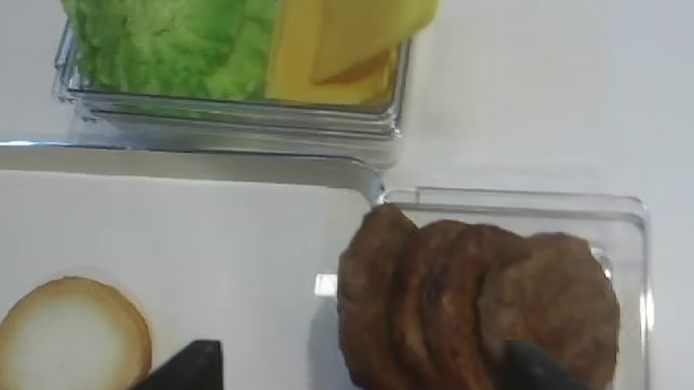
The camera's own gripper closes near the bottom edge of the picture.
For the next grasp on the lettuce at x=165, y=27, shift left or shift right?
I'd say left.
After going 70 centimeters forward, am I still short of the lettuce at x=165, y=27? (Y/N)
N.
